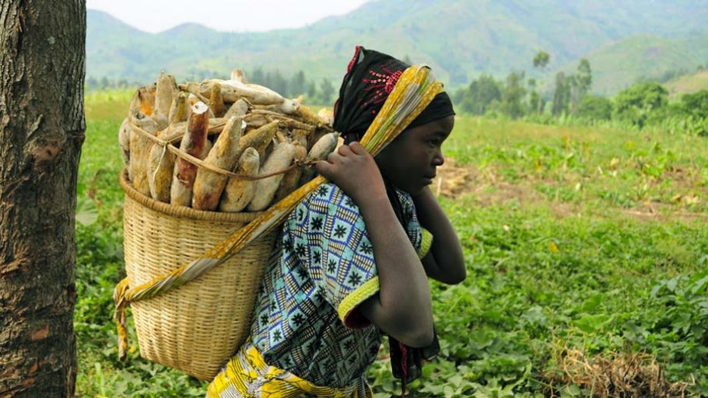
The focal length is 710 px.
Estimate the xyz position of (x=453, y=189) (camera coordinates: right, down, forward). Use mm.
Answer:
(1337, -130, 9438)

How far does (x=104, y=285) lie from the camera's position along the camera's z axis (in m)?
4.66

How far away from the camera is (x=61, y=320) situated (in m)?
2.12

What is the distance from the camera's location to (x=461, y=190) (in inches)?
373

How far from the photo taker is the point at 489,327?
4.27 m

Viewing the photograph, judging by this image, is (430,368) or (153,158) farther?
(430,368)

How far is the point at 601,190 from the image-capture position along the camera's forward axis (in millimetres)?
9086

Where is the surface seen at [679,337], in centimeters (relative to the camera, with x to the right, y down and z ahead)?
(176, 75, 381)

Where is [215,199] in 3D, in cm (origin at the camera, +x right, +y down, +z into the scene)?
(-38, 0, 191)

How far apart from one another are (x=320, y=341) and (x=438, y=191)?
7094 millimetres

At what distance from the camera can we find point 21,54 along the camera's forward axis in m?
1.91

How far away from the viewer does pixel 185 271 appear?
1.96m

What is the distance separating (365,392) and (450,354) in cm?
170

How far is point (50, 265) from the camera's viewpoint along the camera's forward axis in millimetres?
2055

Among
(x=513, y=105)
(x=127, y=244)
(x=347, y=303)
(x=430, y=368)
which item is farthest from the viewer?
(x=513, y=105)

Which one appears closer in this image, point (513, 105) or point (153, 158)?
point (153, 158)

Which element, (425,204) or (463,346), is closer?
(425,204)

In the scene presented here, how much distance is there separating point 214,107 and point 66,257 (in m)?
0.63

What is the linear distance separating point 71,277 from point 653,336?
2.96 metres

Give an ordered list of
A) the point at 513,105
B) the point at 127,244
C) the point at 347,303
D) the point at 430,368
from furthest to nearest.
the point at 513,105
the point at 430,368
the point at 127,244
the point at 347,303

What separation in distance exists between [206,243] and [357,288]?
46 cm

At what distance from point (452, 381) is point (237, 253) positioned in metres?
2.00

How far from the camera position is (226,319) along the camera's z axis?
2094 millimetres
